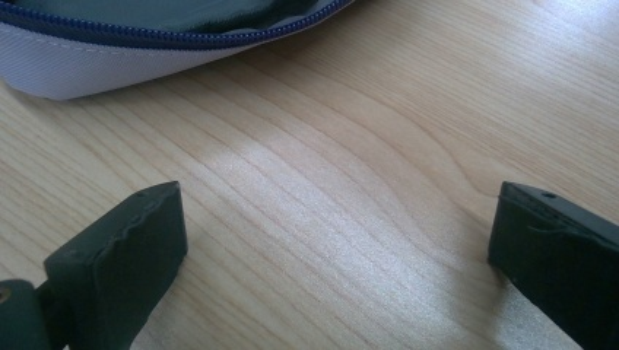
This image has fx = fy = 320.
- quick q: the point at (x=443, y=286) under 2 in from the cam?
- Nope
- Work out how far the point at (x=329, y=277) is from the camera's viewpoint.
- 9.2 cm
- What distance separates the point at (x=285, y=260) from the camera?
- 9.5 cm
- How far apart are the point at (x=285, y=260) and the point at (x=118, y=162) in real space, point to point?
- 6.8 cm
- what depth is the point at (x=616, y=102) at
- 12.1 cm
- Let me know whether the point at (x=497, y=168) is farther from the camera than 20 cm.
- Nope
